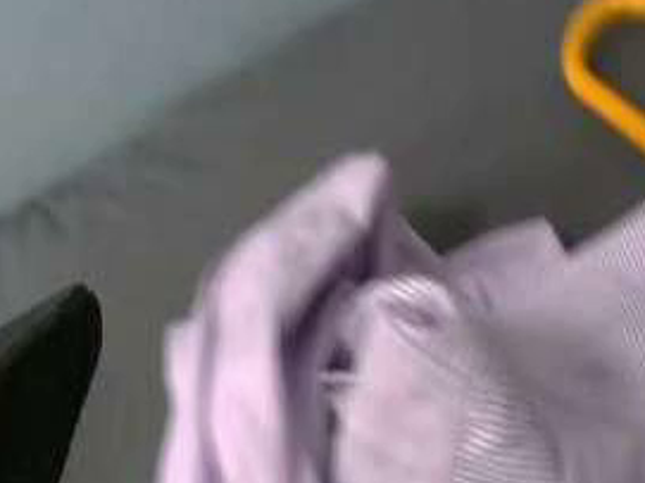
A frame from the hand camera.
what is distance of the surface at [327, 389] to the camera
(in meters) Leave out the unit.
0.290
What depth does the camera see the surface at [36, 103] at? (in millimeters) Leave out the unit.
694
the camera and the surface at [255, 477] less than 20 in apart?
Yes.
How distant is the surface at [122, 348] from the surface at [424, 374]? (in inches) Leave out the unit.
14.1
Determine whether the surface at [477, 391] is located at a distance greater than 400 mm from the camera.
No.
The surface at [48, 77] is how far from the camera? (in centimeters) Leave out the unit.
67.3
